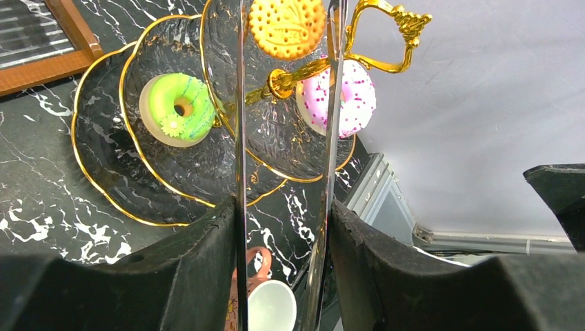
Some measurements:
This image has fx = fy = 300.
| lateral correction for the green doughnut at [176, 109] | Left |
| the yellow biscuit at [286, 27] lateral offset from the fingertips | 0.2 cm right |
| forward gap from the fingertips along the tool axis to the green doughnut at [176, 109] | 12.5 cm |
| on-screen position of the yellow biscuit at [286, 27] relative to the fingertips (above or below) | Above |
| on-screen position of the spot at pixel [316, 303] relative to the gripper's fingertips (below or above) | Below |
